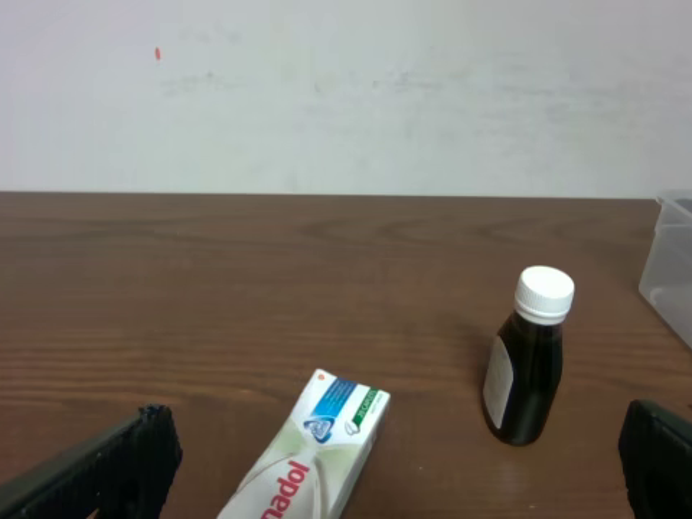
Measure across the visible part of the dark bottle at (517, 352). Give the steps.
Physical size ≈ 4.1 cm
Edges: (491, 347), (560, 362)
Apparent size = √((560 - 491)² + (362 - 347)²) = 71 px
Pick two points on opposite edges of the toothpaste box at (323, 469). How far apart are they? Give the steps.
Physical size ≈ 4.8 cm
Edges: (276, 437), (350, 487)
Apparent size = √((350 - 276)² + (487 - 437)²) = 89 px
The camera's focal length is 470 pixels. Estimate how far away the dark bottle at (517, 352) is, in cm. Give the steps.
Depth = focal length · physical size / apparent size = 470 · 4.1 / 71 = 27.1 cm
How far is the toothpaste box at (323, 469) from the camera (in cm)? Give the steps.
Depth = focal length · physical size / apparent size = 470 · 4.8 / 89 = 25.3 cm
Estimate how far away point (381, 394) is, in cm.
28.3
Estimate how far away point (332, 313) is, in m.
0.407
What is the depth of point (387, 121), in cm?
57.6
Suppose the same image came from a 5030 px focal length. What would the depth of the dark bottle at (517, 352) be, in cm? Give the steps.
Depth = focal length · physical size / apparent size = 5030 · 4.1 / 71 = 290.5 cm
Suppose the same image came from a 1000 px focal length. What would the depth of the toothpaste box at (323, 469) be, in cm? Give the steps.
Depth = focal length · physical size / apparent size = 1000 · 4.8 / 89 = 53.9 cm
